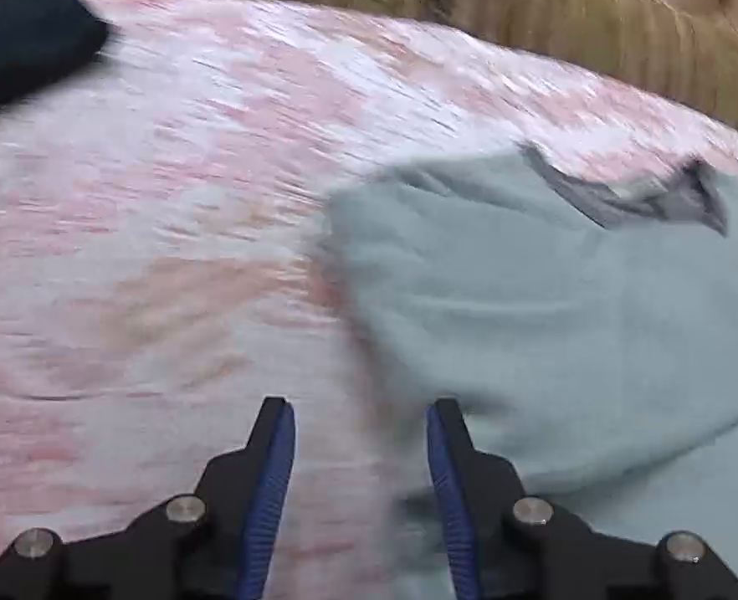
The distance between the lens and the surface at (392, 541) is fourteen centimetres.
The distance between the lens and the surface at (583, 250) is twenty-two centimetres.
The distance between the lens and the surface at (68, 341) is sixteen centimetres.
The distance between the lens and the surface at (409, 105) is thirty centimetres.
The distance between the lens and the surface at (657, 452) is sixteen centimetres.
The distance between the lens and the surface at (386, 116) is twenty-nine centimetres.
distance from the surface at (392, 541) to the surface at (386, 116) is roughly twenty-three centimetres
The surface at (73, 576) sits six centimetres from the camera.
